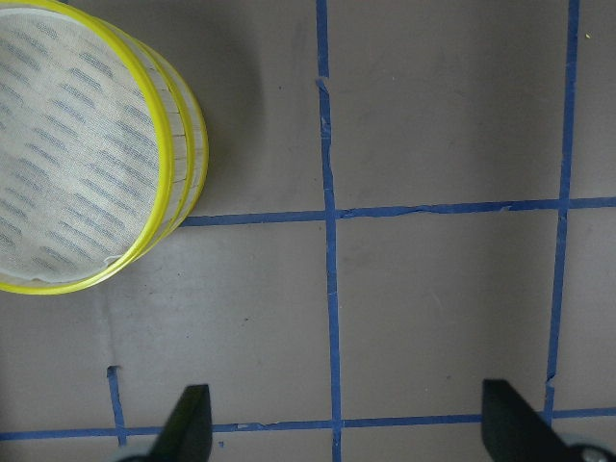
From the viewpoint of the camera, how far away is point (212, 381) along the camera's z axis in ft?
1.613

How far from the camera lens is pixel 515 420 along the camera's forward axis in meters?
0.121

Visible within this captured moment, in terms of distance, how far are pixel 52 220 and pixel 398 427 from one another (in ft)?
1.341

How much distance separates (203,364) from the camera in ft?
1.600

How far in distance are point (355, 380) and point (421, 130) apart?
27.3 cm

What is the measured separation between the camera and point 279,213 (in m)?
0.454

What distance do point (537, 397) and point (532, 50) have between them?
1.190 ft

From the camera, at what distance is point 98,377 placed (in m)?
0.493

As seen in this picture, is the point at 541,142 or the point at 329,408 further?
the point at 329,408

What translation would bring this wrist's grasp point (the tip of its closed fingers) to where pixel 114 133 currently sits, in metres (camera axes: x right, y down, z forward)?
(-0.167, -0.135, 0.194)

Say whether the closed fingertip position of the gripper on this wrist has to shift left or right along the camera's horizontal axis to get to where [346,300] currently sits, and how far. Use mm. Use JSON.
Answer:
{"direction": "right", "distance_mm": 26}

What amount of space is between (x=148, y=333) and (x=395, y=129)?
33.4 cm

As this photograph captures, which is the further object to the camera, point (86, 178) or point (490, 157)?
point (490, 157)

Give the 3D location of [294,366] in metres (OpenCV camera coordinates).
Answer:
(-0.017, 0.147, 0.487)

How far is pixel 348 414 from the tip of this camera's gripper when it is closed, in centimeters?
37.0

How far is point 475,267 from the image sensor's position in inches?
18.24

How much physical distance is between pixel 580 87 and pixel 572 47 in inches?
1.49

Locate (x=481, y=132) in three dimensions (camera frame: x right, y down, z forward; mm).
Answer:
(167, -96, 436)

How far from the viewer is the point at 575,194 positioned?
17.62 inches

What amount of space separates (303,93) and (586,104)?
0.273 metres

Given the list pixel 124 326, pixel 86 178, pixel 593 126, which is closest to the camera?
pixel 86 178

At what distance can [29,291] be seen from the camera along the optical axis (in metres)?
0.340

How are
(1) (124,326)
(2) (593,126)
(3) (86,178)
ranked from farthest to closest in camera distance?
(1) (124,326) → (2) (593,126) → (3) (86,178)

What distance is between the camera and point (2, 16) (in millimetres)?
327

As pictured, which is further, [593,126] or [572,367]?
[572,367]

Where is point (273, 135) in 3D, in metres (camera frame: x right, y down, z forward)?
(-0.035, -0.094, 0.438)

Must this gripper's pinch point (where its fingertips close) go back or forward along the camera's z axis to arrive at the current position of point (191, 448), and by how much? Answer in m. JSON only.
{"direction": "back", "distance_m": 0.039}
